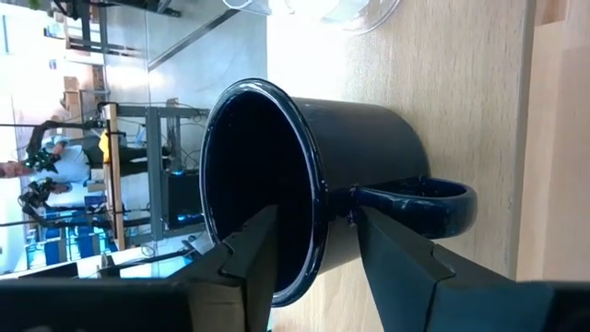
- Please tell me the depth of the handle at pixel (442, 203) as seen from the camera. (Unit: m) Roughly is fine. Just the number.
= 0.1
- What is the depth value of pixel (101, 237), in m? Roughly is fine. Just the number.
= 3.6
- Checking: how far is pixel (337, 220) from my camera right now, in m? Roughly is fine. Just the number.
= 0.1
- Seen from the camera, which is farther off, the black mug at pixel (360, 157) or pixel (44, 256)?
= pixel (44, 256)
